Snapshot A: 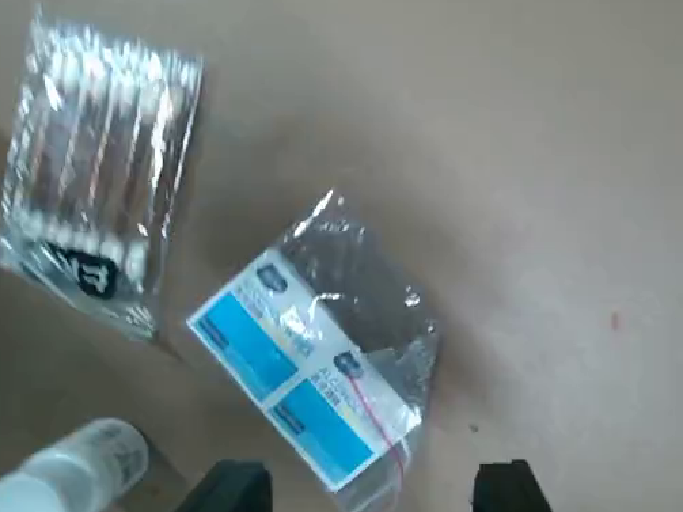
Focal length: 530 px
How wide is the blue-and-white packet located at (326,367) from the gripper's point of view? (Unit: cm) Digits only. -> 11.2
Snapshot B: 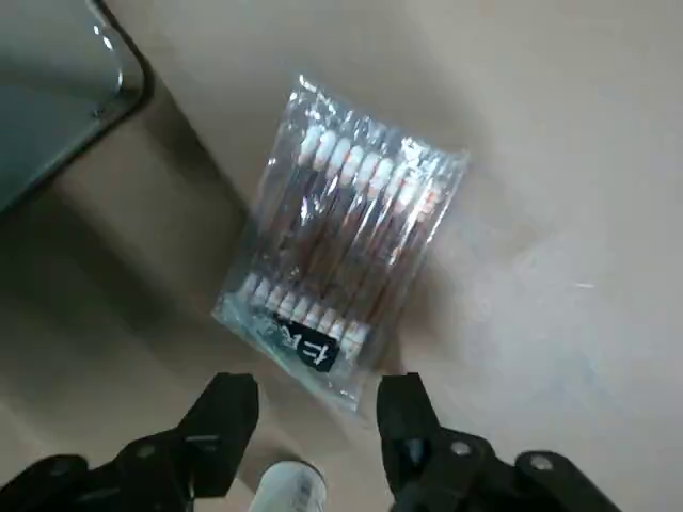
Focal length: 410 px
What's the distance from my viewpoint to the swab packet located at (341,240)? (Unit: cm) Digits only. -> 17.0
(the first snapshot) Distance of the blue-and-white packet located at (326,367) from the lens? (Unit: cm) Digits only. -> 24.6
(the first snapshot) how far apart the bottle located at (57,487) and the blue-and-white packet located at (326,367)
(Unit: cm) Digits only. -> 11.3
